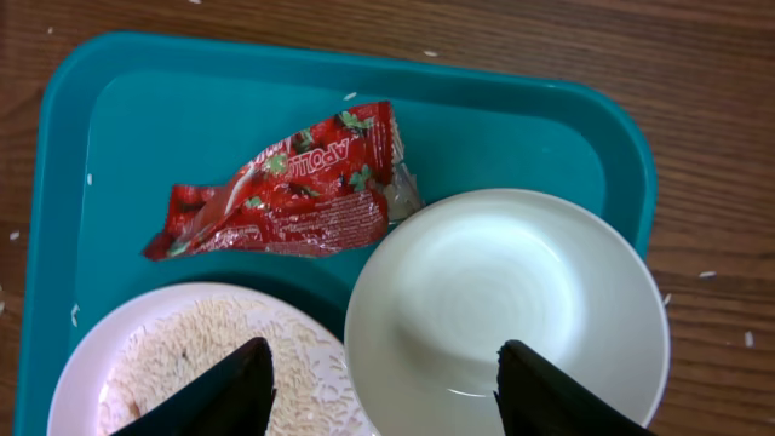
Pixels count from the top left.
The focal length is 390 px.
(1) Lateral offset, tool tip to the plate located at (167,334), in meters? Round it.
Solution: Maybe 0.11 meters left.
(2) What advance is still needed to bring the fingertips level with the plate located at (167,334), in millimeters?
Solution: 87 millimeters or so.
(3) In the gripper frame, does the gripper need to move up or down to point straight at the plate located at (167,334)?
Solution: Move the gripper down.
